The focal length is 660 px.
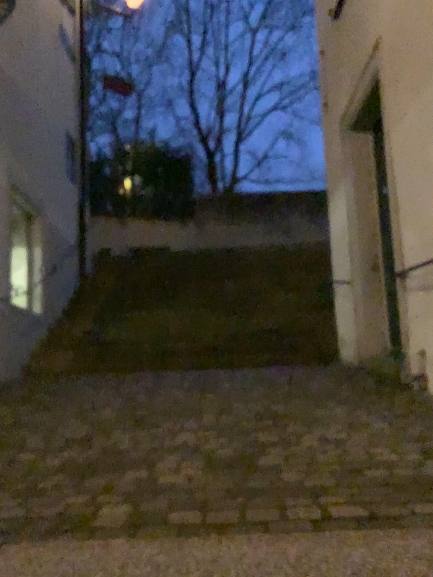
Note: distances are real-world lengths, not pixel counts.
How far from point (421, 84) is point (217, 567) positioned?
348 centimetres

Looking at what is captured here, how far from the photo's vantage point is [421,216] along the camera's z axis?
13.7ft

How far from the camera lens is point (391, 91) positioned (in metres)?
4.49

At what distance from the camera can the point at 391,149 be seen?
459 centimetres

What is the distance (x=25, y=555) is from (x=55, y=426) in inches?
70.0

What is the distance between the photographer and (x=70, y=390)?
4504 mm

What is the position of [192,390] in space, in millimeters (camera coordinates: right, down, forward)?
(-154, 667, 4294)

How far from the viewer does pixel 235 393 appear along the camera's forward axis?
4084 mm

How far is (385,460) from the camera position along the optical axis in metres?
2.25

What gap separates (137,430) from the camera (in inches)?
119

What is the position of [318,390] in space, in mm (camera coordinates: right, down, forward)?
(634, 637, 4103)

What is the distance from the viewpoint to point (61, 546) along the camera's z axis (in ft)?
4.95

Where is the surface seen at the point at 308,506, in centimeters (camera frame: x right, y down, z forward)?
(25, 58, 175)

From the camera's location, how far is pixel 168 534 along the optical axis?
1.57m
